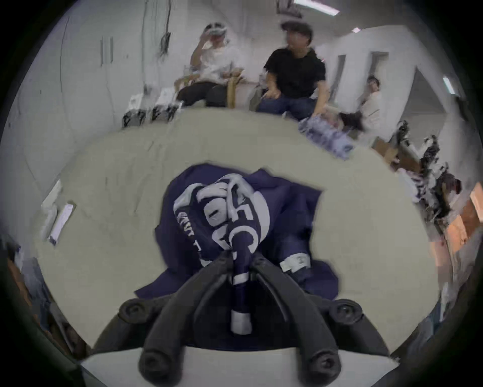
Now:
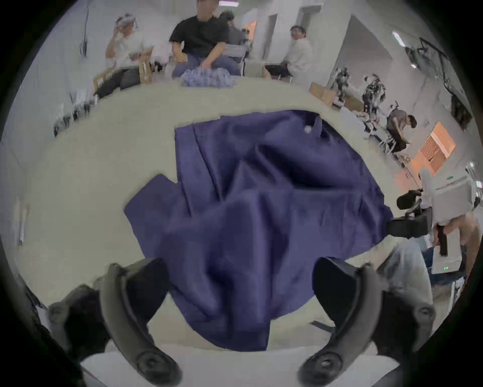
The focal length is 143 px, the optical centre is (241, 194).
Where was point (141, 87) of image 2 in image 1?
[228, 111]
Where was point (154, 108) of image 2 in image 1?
[272, 158]
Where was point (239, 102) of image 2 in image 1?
[348, 178]
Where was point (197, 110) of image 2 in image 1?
[322, 183]
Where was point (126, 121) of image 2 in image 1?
[241, 162]
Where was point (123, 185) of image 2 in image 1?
hidden
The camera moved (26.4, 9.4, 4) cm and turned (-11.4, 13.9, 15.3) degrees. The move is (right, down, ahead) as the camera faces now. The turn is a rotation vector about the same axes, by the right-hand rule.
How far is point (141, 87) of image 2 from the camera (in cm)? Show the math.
In image 1: (228, 111)
Lens distortion: too large to triangulate
Depth ~ 61.1 cm
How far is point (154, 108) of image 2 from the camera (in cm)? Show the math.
In image 1: (272, 158)
Lens distortion: too large to triangulate
Depth ~ 39.9 cm
